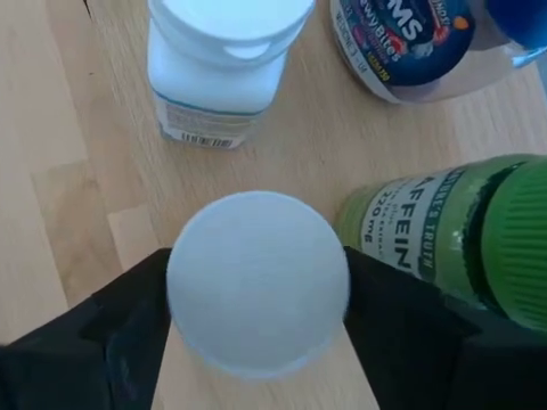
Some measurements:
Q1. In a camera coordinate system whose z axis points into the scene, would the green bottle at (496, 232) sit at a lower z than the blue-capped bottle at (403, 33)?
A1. yes

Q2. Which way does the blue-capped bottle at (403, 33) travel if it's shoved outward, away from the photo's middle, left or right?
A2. right

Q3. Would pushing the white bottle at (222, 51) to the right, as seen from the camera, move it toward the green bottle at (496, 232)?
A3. yes

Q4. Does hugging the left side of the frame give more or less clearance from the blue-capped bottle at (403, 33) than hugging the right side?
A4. more

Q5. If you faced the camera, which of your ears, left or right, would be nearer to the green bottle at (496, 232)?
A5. left

